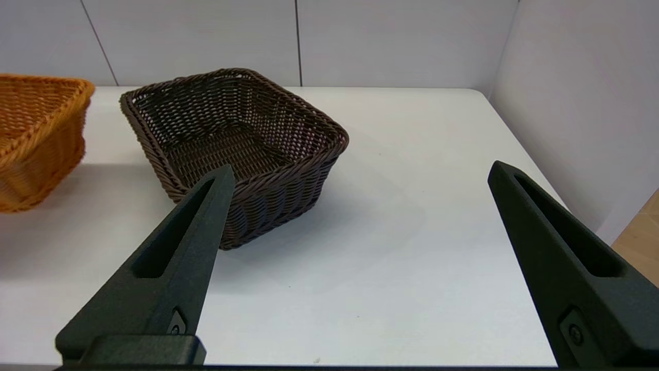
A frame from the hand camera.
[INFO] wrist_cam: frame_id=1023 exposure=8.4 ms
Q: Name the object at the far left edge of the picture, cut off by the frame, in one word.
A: Basket
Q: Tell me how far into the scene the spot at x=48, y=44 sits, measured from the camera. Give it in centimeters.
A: Roughly 67.1 centimeters.
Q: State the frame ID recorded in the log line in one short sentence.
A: The frame ID is 1023.
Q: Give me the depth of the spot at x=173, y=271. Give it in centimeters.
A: Roughly 7.5 centimeters.
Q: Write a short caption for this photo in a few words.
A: Two woven baskets on a white table
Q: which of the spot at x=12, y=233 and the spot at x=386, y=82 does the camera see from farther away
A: The spot at x=386, y=82.
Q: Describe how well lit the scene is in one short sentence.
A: The scene is brightly and fairly evenly lit, with soft shadows on the white surface.
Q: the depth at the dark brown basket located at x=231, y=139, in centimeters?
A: Roughly 52.8 centimeters.
